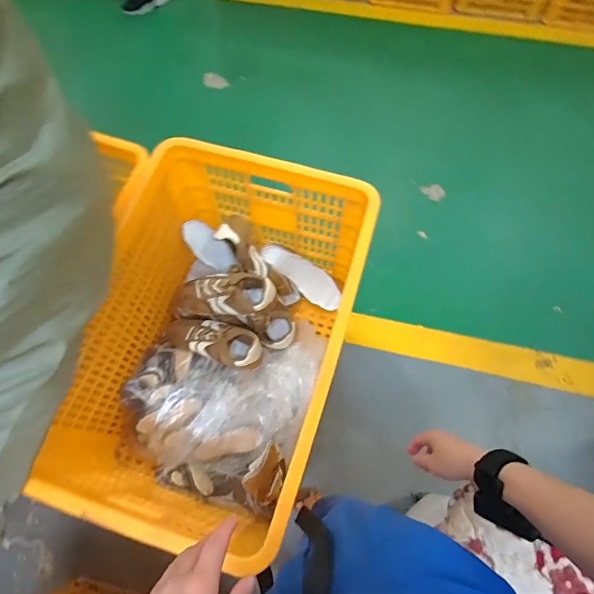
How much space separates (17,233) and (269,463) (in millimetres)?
460

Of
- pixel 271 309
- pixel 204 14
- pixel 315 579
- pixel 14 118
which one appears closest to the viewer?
pixel 315 579

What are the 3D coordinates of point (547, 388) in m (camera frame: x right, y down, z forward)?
(0.788, 0.287, 1.259)

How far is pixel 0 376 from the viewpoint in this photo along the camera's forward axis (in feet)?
1.570

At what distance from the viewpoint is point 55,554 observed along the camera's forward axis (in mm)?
1110

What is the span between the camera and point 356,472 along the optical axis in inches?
45.98

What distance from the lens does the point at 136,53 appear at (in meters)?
1.854

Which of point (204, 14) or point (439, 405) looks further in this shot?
point (204, 14)

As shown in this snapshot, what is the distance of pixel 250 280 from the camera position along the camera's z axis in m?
0.888

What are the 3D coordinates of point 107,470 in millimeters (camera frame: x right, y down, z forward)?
(-389, 355, 820)

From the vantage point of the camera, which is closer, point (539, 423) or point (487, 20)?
point (539, 423)

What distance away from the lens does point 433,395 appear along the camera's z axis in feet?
4.172

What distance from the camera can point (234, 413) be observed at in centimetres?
81.8

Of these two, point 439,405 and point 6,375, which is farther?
point 439,405

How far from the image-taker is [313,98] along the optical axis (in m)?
2.353

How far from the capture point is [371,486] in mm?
1164

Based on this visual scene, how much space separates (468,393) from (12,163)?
1.292m

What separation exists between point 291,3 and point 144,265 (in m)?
2.150

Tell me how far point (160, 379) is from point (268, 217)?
16.29 inches

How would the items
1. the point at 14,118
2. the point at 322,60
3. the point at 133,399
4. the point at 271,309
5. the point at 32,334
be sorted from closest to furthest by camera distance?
the point at 14,118, the point at 32,334, the point at 133,399, the point at 271,309, the point at 322,60

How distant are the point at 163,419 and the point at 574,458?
47.24 inches

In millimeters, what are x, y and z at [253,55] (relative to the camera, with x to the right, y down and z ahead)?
(-230, -1276, 2116)

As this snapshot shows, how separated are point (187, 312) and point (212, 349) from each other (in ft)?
0.380
